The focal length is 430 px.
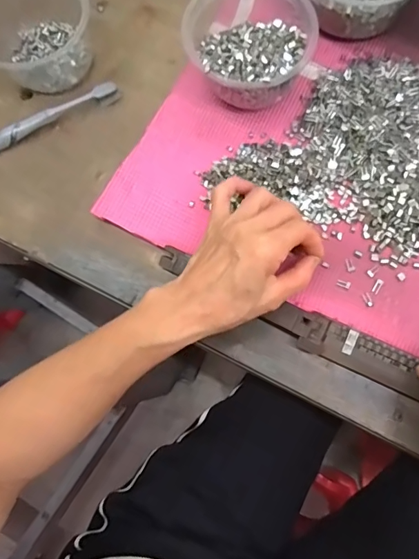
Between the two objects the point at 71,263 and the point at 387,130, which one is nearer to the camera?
the point at 387,130

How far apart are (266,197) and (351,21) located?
0.212 m

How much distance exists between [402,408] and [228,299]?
0.590 ft

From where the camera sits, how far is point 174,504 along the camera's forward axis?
0.465 m

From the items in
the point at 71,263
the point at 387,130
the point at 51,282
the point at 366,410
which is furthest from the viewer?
the point at 51,282

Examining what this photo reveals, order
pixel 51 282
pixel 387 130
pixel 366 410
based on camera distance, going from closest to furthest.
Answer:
pixel 366 410 → pixel 387 130 → pixel 51 282

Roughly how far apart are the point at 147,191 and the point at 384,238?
0.221 m

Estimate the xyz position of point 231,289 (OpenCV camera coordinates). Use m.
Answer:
(0.018, 0.007, 0.313)

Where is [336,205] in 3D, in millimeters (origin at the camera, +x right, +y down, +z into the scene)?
(118, -68, 383)

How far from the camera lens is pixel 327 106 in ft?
1.321

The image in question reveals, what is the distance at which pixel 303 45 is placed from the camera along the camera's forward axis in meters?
0.373

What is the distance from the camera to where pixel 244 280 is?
12.21 inches

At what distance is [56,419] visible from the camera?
0.328 m

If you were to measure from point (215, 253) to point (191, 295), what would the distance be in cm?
3.6

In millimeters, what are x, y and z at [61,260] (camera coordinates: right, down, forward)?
(-133, -18, 427)

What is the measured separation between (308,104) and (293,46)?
5.4 cm

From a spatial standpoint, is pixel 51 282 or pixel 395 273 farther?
pixel 51 282

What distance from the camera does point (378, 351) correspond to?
339mm

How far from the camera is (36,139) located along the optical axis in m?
0.458

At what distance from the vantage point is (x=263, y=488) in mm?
447

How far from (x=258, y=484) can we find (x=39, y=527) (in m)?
0.616

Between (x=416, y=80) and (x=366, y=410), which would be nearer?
(x=366, y=410)

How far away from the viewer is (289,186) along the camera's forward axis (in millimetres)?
384
